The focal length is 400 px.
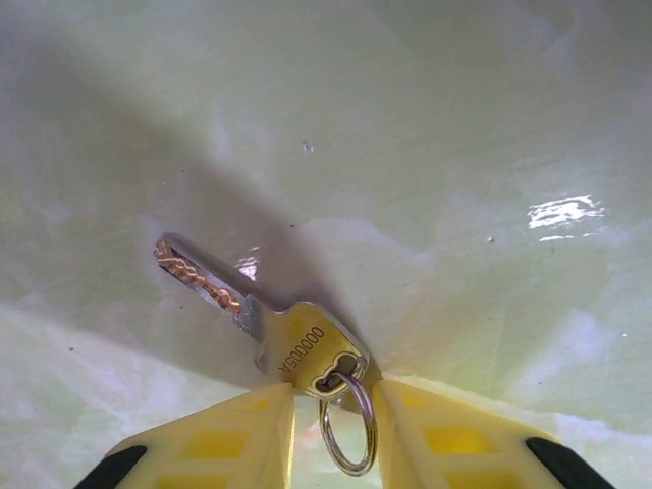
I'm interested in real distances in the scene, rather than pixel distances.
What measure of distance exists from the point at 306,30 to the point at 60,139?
0.184 ft

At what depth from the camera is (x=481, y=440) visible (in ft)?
0.22

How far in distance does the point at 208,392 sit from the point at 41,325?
0.159ft

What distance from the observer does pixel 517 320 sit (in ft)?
0.26

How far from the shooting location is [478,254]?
7.4 centimetres

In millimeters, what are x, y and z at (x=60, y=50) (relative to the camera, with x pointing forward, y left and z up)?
(74, 51, 37)

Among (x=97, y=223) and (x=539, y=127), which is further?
(x=97, y=223)

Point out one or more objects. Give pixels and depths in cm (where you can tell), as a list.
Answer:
- steel ring (348, 433)
- brass key (295, 341): 8.8 cm

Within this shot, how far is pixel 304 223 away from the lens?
0.08 metres

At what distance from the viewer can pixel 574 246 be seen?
7.0 cm

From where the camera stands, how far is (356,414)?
9.5 cm

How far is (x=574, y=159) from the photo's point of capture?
65 millimetres

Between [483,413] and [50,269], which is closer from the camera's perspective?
[483,413]

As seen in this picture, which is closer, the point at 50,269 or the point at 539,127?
the point at 539,127

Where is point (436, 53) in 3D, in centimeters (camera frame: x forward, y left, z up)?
(6.3, -1.7, 3.0)

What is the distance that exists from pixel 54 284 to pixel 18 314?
18 millimetres

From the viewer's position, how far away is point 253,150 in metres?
0.07

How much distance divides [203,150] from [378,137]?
3.4 centimetres
